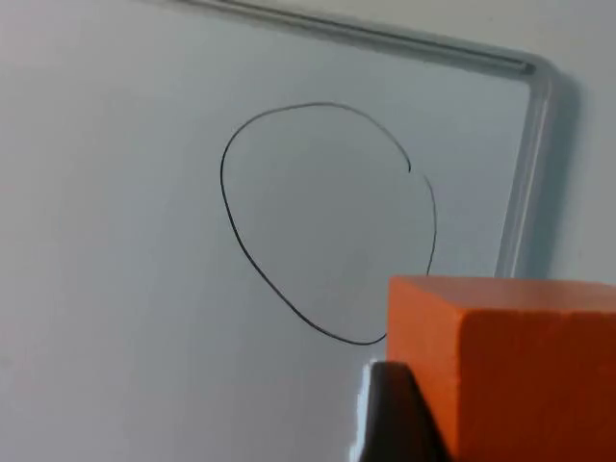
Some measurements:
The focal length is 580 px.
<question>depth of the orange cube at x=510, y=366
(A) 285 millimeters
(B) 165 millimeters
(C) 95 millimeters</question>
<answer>(C)</answer>
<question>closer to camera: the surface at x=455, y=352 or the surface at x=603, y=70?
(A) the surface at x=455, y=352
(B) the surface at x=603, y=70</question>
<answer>(A)</answer>
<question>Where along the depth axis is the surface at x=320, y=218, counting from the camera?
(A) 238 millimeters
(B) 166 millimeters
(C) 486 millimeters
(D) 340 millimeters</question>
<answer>(D)</answer>
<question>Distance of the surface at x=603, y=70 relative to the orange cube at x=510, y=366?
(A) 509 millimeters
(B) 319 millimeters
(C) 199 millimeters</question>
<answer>(B)</answer>
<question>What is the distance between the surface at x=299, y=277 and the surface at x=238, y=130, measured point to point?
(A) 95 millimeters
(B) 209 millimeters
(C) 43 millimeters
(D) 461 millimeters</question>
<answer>(A)</answer>
